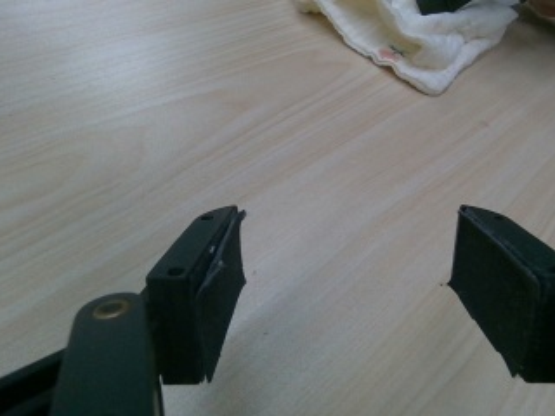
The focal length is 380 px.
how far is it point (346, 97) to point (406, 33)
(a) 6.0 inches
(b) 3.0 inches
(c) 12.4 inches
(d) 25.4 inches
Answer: b
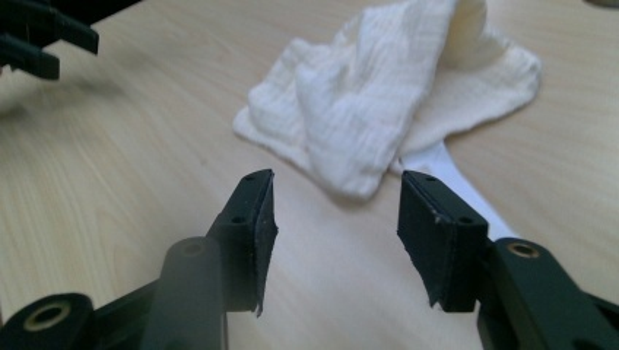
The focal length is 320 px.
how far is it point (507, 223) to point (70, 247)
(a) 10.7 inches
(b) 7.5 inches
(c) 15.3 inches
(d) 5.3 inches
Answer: a
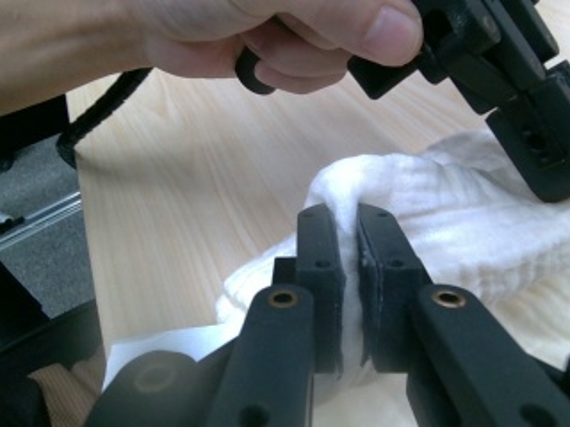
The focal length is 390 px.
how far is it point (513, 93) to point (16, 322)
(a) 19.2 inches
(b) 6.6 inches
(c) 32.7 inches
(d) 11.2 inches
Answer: a
